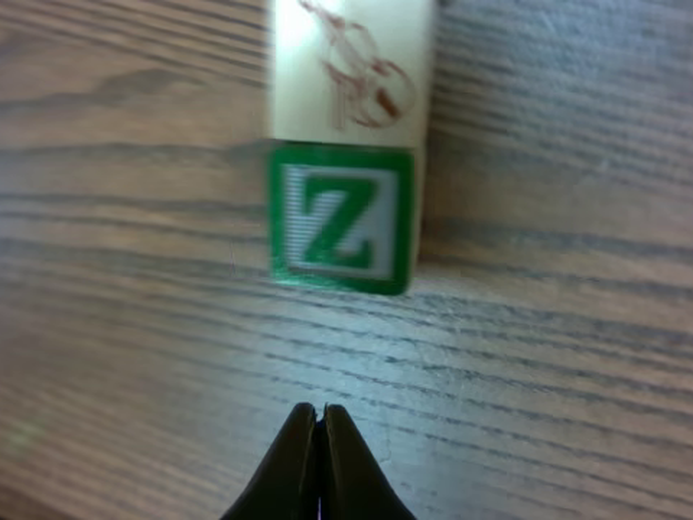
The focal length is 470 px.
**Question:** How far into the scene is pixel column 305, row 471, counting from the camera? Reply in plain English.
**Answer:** That's 6.6cm.

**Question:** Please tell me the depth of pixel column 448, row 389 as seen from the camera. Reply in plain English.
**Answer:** Maybe 13.7cm.

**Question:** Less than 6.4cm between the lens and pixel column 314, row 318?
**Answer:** no

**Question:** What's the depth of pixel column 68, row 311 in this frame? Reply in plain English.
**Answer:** 15.5cm, roughly.

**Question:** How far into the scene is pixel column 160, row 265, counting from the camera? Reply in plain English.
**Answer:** Close to 14.2cm.

